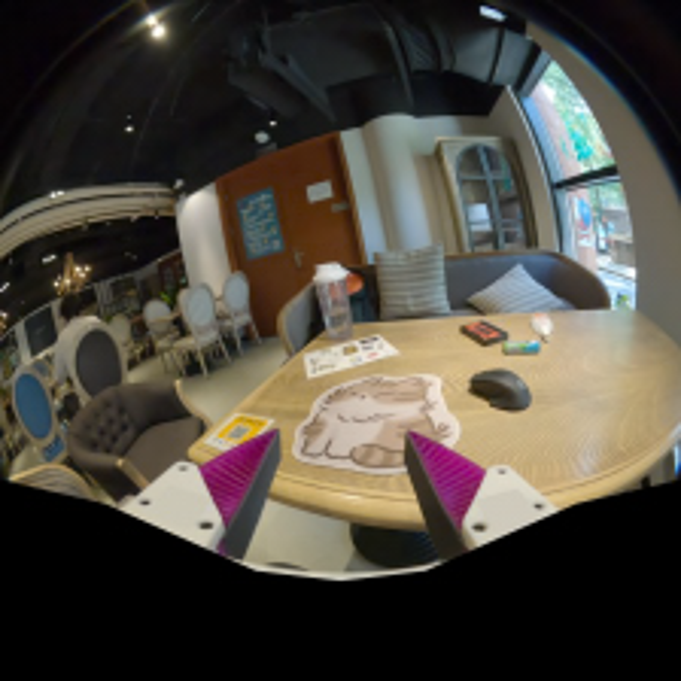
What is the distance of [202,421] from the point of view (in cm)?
103.4

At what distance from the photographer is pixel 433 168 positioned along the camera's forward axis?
7.537 feet

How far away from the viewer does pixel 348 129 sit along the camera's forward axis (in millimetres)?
2314

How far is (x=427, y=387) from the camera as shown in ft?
1.470

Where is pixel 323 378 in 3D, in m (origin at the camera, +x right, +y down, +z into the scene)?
(-0.037, 0.084, 0.569)

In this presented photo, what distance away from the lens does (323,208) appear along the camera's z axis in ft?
9.631

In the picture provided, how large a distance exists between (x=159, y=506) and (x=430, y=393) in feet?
1.397

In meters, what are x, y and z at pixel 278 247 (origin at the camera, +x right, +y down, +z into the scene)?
(-0.819, -1.196, 3.270)

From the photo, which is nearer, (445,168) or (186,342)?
(445,168)

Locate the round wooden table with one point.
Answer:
(579, 411)

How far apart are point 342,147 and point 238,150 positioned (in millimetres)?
1400

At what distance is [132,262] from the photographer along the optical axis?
4554 mm

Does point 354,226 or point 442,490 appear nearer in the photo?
point 442,490

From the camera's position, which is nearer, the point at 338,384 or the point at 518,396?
the point at 518,396

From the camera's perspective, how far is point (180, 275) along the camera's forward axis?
15.924 feet

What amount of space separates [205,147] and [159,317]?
90.80 inches

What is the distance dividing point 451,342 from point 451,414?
0.933 ft

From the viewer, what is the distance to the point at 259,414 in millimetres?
472

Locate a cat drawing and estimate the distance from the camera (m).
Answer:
(372, 418), 0.402 m

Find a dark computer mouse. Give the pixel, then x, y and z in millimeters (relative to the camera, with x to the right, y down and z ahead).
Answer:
[500, 390], at (244, 79, 351)

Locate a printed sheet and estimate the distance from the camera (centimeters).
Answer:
(348,354), 67.1 centimeters
